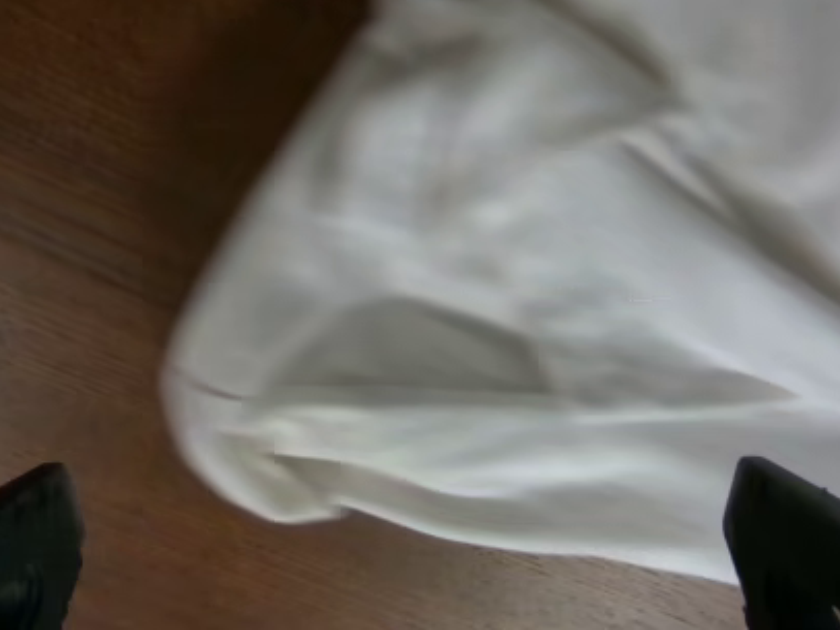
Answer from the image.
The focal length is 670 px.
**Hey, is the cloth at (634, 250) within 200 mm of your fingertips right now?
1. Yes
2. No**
1.

